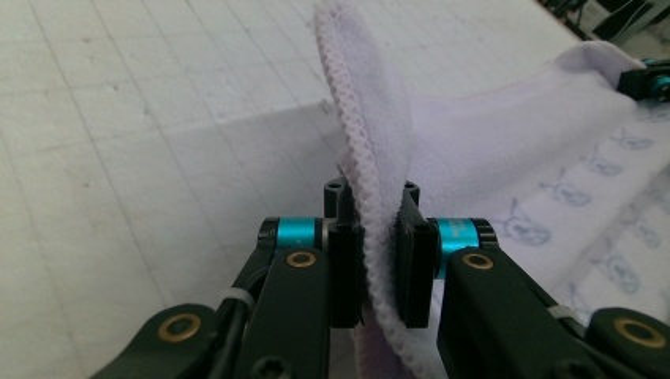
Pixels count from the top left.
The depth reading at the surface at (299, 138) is 14.2 centimeters.
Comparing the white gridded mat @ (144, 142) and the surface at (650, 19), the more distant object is the surface at (650, 19).
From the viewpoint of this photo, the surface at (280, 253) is 7.2 centimeters away.
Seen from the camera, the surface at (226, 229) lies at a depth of 10.9 centimeters.
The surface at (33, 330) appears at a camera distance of 7.8 centimeters.
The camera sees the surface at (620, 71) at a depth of 28.9 centimeters.
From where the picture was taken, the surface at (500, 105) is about 21.5 centimeters away.
